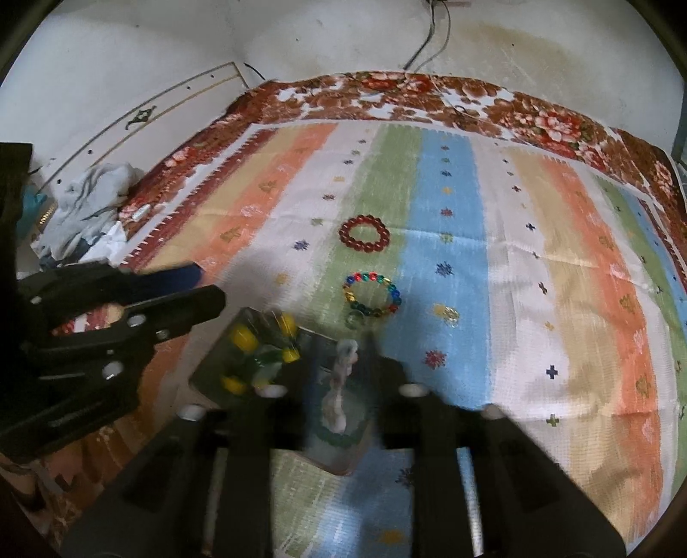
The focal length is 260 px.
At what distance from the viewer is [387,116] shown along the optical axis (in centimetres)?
64.7

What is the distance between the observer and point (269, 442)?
56mm

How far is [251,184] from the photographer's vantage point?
1.597 feet

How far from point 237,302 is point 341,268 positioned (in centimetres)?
13.6

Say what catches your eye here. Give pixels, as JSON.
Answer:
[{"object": "pale bracelet", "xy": [339, 386]}]

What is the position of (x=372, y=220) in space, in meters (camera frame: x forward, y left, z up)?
(0.373, -0.042, 0.082)

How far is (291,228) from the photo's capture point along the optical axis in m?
0.384

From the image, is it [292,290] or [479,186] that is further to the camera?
[479,186]

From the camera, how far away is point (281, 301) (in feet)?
1.001

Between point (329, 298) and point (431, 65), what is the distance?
100.8 centimetres

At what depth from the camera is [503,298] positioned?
271mm

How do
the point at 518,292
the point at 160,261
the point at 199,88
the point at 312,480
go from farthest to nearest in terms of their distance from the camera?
the point at 199,88
the point at 160,261
the point at 518,292
the point at 312,480

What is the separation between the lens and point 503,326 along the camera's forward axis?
0.814 feet

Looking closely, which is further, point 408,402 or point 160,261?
point 160,261

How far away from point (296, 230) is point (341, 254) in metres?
0.087

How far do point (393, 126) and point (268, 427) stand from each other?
70.1cm

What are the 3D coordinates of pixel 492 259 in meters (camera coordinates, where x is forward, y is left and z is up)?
(0.307, -0.196, 0.024)

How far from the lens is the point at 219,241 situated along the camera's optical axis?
15.23 inches
